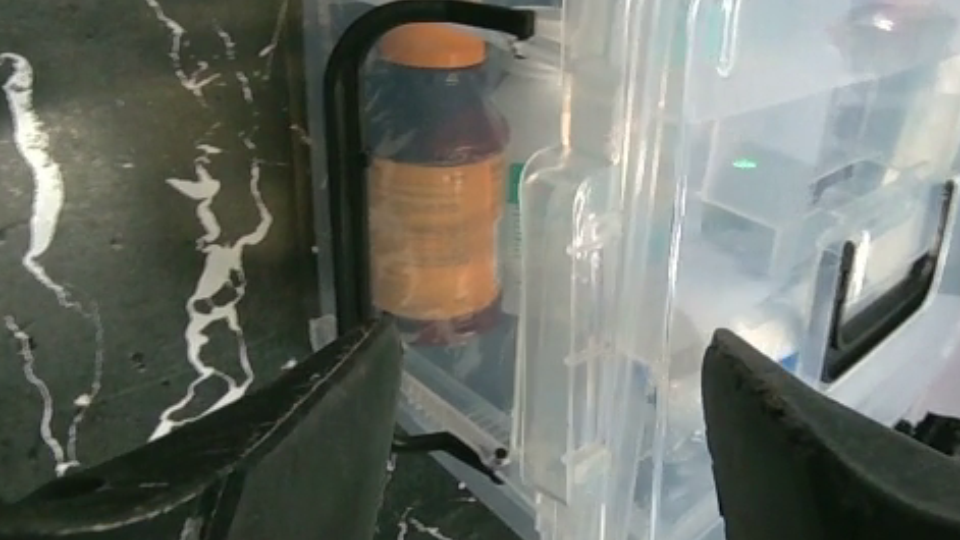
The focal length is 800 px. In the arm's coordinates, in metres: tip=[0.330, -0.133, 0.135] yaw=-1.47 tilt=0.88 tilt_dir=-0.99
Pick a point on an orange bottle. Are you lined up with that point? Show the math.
Orange bottle: at (429, 204)
Where the gripper would land if lowered vertically: (546, 339)
Gap right in the picture ≈ 0.031 m (measured parallel to the ground, though from here the point appears left of the landing spot)
Gap up in the picture ≈ -0.009 m (measured parallel to the ground, though from here the point appears above the landing spot)
Picture right, in the arm's axes = (cos(yaw), sin(yaw)) = (cos(-1.47), sin(-1.47)) = (0.101, -0.995)
Picture up, in the arm's axes = (-sin(yaw), cos(yaw)) = (0.995, 0.101)
Move = gap right × picture right + gap up × picture up = 0.031 × (0.101, -0.995) + (-0.009) × (0.995, 0.101) = (-0.006, -0.032) m
Goal = tip + move = (0.330, -0.133) + (-0.006, -0.032) = (0.324, -0.165) m
Distance to move = √((-0.006)² + (-0.032)²) = 0.033 m
Lined up (within 0.02 m)? 0.033 ≥ 0.02, so no
